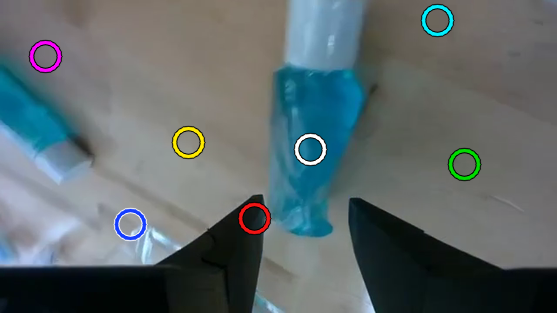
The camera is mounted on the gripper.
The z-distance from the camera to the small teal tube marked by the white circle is 10 cm.
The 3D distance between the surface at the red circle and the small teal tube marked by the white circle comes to 3 cm.
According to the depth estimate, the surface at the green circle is 10 cm from the camera.
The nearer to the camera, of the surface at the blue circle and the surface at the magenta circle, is the surface at the magenta circle.
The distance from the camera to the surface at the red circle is 9 cm.
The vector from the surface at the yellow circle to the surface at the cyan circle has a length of 12 cm.
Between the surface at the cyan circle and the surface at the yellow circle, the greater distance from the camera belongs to the surface at the yellow circle.
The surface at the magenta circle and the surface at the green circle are 21 cm apart.
